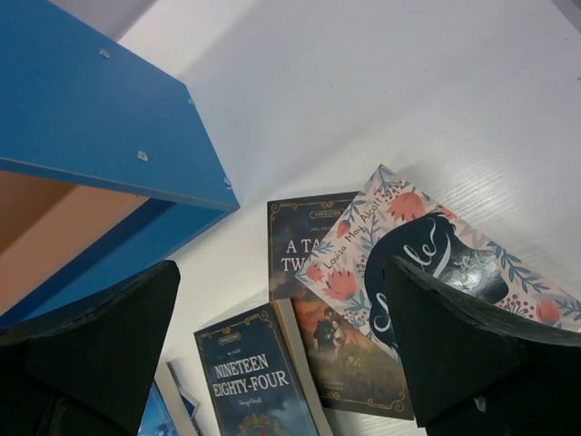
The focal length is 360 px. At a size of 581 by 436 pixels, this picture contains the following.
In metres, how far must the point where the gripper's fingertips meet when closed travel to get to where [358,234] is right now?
0.18

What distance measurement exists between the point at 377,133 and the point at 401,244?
129mm

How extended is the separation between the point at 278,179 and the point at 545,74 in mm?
273

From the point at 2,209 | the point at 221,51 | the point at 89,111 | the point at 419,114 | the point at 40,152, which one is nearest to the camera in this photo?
the point at 40,152

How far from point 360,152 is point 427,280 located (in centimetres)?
28.1

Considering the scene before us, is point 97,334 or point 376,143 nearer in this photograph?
point 97,334

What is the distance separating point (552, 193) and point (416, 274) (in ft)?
0.86

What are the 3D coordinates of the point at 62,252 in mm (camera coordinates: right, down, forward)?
(-226, 31, 348)

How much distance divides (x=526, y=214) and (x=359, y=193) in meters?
0.15

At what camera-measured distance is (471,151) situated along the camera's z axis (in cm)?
33.3

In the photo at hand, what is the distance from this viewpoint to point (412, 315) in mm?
115

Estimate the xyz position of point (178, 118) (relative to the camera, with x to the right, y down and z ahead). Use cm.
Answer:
(-13.4, -12.0, 42.1)

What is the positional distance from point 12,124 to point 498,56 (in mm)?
396

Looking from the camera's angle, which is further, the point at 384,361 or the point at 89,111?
the point at 384,361

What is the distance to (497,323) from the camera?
0.08 meters

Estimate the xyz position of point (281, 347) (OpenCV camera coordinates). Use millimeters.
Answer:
(-10, 119, 336)

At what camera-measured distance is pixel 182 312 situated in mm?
454

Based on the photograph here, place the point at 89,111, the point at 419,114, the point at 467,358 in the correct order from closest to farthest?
1. the point at 467,358
2. the point at 89,111
3. the point at 419,114

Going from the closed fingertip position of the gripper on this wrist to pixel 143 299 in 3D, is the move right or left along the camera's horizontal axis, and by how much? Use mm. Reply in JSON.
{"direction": "left", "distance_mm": 42}

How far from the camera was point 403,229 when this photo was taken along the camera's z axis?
0.31 m

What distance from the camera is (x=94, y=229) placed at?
1.089ft

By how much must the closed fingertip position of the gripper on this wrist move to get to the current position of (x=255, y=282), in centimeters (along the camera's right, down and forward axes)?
(-3.7, 5.3, 26.5)

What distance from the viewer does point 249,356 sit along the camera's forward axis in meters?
0.36

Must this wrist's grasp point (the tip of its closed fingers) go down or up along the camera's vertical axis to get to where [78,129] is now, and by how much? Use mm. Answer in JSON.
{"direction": "up", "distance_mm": 89}

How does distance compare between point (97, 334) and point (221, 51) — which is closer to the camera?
point (97, 334)

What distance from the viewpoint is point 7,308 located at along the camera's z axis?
38.6 cm

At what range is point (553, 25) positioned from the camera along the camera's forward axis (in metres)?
0.32
